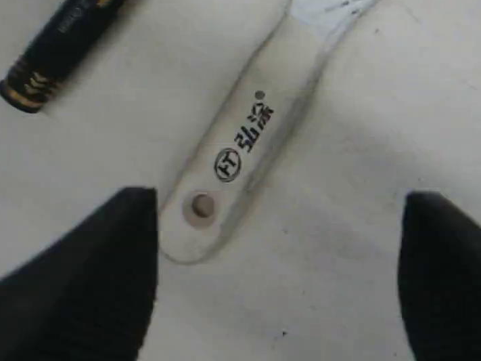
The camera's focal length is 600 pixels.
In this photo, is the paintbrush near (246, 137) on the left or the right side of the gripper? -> left
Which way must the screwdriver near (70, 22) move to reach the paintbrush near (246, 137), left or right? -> right
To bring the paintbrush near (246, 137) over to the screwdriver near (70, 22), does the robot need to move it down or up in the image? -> up
